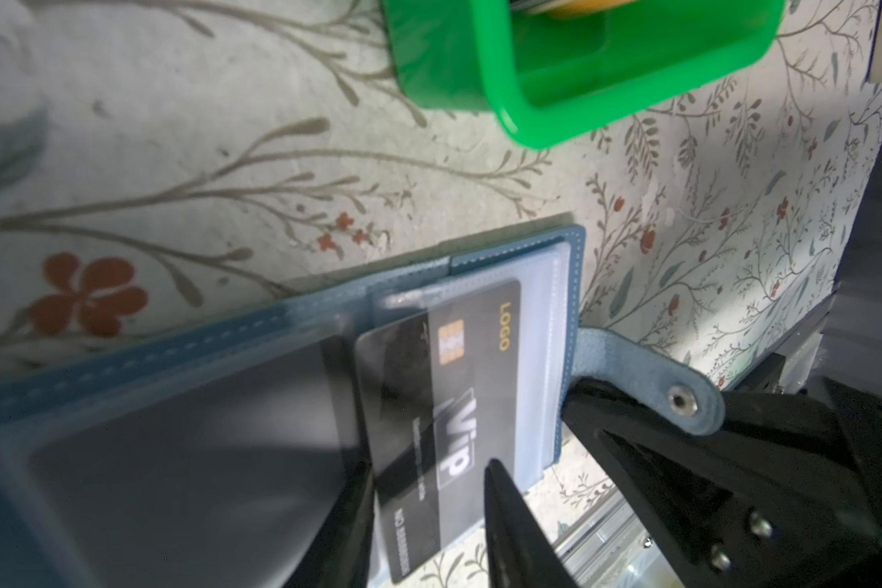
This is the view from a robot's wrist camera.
* **vertical TCP jog to the dark card at (439, 361) in wrist frame:** 2.9 cm up
* **approach-axis distance from the jaw tips to the dark card at (439, 361):** 1.4 cm
* **Cam-frame TCP up/down to face the green tray at (499, 61):** up
* **L/R offset from the gripper to the dark card at (439, 361):** 0.4 cm right
* **end effector lateral offset to the green tray at (499, 61):** 1.0 cm right
* **lens-to-green tray at (499, 61) distance:** 4.3 cm
